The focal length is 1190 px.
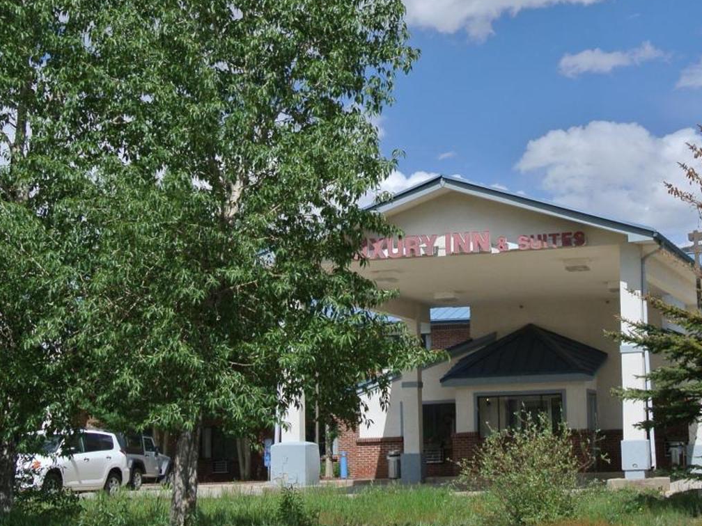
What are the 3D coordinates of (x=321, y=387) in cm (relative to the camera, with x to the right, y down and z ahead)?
(-39, 166, 1602)

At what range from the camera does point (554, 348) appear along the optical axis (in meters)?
33.0

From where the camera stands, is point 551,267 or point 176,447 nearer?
point 176,447

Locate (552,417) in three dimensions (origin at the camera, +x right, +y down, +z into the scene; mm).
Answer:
(5561, 4280, 32586)

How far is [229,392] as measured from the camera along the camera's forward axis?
14.8 m

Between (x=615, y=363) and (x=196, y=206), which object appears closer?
(x=196, y=206)

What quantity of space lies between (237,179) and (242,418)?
347 centimetres

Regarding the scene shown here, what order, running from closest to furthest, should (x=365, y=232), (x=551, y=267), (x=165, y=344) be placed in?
(x=165, y=344)
(x=365, y=232)
(x=551, y=267)

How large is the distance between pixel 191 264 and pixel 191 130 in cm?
176

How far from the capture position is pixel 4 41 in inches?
705

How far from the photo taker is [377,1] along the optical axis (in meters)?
16.8

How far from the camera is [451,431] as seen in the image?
36654mm

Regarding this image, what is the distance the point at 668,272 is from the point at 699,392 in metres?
13.0

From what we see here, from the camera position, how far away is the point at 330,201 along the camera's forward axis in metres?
16.1

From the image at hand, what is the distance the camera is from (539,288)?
33.0 meters

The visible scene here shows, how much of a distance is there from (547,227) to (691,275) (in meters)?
8.19

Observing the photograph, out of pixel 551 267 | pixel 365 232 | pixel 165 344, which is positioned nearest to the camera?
pixel 165 344

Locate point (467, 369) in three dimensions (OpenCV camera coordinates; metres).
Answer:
(3.26, 2.96, 33.11)

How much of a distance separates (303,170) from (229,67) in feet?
7.98

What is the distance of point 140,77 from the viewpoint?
15845mm

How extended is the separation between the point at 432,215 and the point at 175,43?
1137 centimetres

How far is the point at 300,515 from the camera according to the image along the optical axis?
17.1m

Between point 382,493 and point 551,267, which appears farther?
point 551,267
